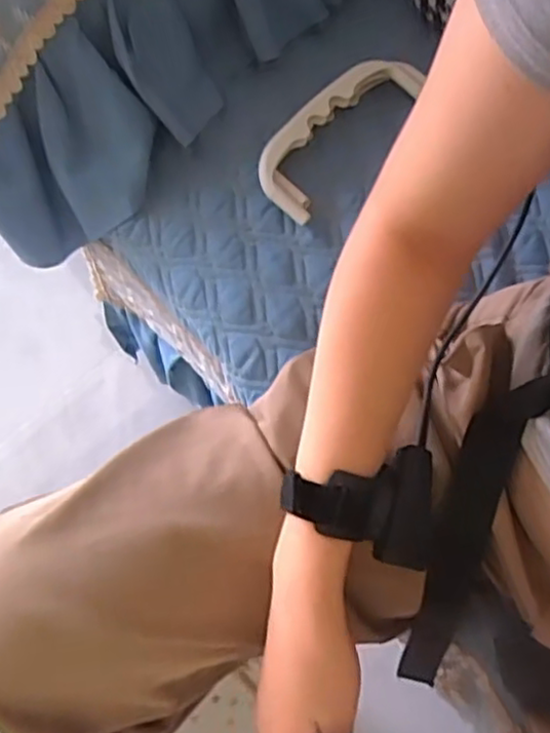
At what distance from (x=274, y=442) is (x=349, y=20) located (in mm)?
483

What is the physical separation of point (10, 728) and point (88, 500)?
0.126m

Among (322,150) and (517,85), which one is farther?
(322,150)

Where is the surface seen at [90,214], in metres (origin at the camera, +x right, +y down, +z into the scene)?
(-0.164, -0.139, 0.640)

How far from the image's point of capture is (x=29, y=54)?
0.591 m

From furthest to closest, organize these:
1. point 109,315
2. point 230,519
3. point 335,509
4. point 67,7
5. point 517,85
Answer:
point 109,315, point 67,7, point 230,519, point 335,509, point 517,85

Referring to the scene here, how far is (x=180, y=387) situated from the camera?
2.768 feet

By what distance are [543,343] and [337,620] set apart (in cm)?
19.9

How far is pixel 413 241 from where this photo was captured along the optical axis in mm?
362

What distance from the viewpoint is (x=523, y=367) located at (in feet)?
1.367

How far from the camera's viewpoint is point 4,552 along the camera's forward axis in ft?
1.369

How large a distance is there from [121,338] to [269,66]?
399 millimetres

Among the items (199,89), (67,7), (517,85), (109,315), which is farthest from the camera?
(109,315)

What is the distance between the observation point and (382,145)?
25.85 inches

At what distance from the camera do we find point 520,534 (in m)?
0.431

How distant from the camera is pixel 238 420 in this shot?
47.5 centimetres

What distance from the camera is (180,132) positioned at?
0.634m

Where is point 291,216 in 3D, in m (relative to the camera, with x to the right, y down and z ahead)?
(0.016, -0.132, 0.606)

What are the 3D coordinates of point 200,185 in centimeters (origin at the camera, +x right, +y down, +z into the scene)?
(-6.6, -16.6, 63.5)

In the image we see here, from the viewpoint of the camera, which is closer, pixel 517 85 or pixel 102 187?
pixel 517 85

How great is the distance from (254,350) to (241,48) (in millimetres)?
303

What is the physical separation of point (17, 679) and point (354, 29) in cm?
63.2
